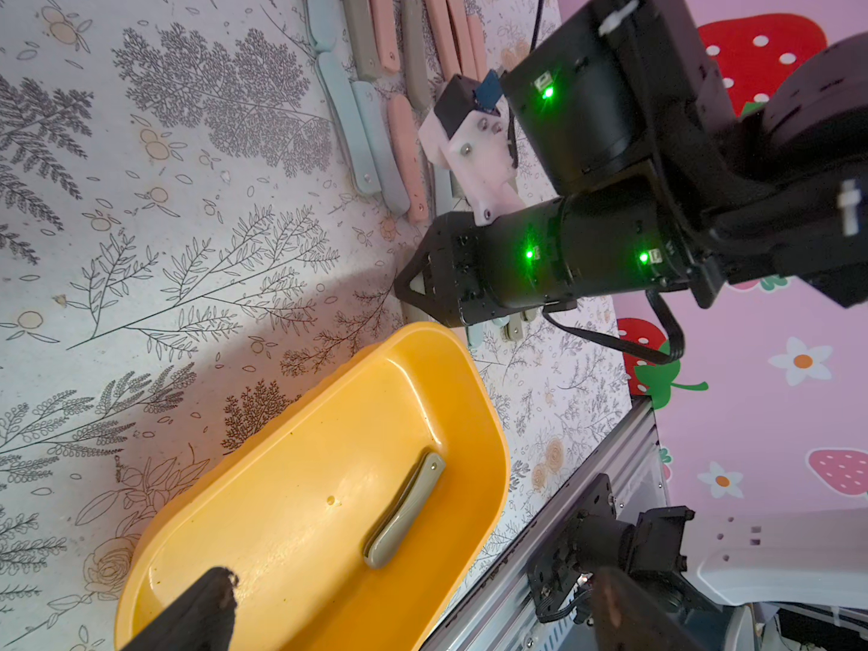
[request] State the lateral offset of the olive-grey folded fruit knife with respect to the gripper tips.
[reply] 1.5 centimeters to the left
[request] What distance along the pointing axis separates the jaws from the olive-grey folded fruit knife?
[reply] 17.2 centimeters
